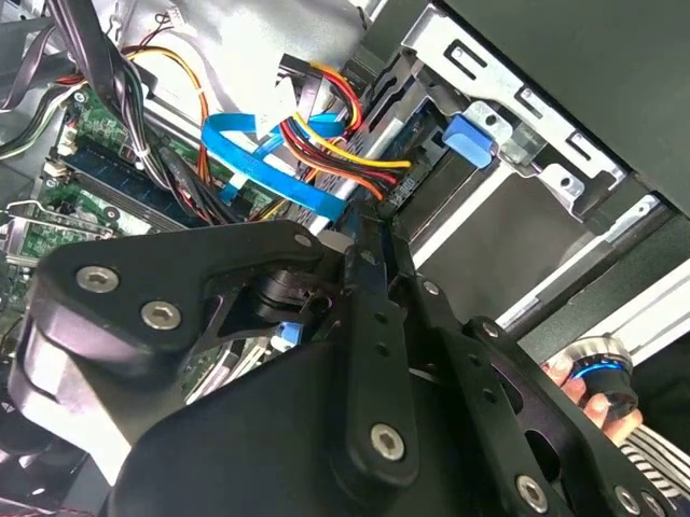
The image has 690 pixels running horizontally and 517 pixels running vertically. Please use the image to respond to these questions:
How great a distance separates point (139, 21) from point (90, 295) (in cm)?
25.5

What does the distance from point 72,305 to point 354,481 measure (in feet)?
0.159

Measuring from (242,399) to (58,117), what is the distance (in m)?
0.304

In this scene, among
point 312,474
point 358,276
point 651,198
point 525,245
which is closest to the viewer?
point 312,474

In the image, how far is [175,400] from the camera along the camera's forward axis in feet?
0.231

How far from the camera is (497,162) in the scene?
14.9 cm

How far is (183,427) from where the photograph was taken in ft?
0.193

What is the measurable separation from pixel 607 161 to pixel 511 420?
0.093 meters

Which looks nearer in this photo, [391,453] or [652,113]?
[391,453]

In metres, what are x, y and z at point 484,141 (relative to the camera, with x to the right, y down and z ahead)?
(0.046, -0.037, 0.138)

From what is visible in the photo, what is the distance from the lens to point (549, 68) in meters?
0.112

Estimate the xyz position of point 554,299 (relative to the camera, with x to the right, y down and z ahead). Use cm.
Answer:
(8.0, 1.6, 16.0)

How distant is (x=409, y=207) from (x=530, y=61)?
0.210ft

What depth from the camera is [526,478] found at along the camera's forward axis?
0.222ft

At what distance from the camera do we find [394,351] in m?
0.082

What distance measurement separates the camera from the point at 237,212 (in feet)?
0.882

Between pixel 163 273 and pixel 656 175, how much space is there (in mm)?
140

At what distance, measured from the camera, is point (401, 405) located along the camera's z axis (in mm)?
70

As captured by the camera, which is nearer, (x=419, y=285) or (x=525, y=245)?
(x=419, y=285)

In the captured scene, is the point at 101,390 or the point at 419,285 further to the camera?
the point at 419,285

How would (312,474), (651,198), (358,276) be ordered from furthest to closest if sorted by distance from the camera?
(651,198) → (358,276) → (312,474)

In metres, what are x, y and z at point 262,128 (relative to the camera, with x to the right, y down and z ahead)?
(-0.030, -0.047, 0.158)

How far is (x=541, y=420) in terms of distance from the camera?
0.098 meters
